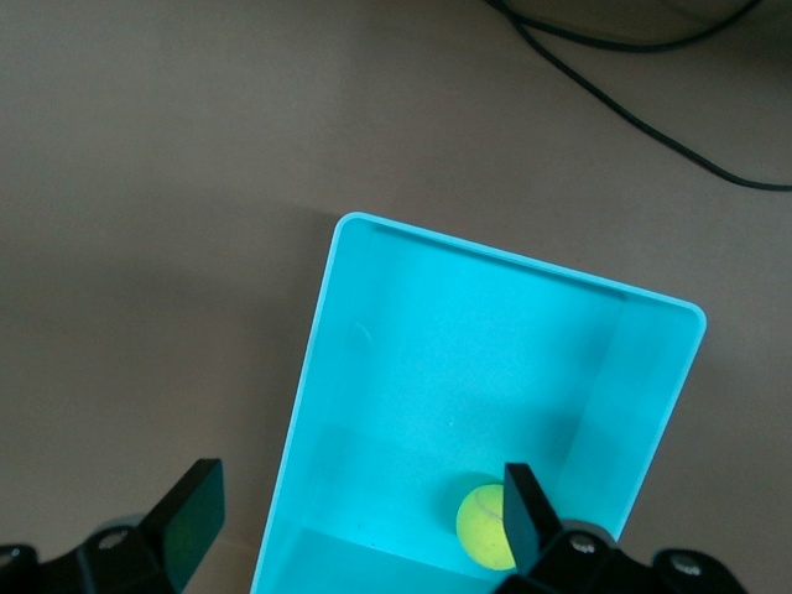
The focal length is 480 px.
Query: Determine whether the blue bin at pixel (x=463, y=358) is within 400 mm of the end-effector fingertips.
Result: yes
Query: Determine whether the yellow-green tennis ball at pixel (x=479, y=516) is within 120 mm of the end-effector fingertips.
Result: no
